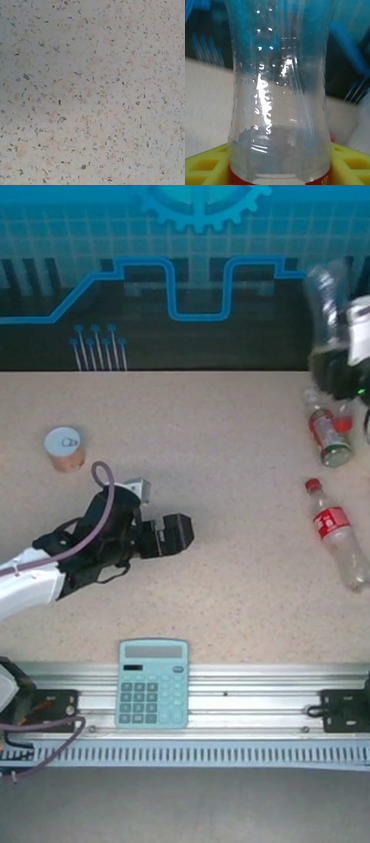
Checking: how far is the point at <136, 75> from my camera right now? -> 260 millimetres
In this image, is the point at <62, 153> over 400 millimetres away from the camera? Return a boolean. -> False
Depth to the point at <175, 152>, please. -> 271 millimetres
